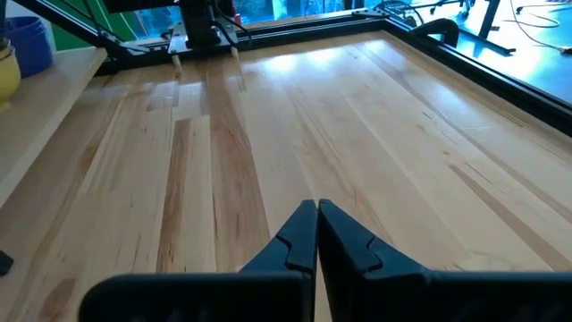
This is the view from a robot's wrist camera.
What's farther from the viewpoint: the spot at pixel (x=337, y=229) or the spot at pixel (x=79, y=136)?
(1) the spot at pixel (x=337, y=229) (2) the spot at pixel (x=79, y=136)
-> (2) the spot at pixel (x=79, y=136)
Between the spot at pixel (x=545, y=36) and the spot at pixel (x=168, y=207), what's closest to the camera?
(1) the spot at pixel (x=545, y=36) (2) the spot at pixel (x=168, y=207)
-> (2) the spot at pixel (x=168, y=207)
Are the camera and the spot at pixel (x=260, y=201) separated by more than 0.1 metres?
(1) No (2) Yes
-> (2) Yes
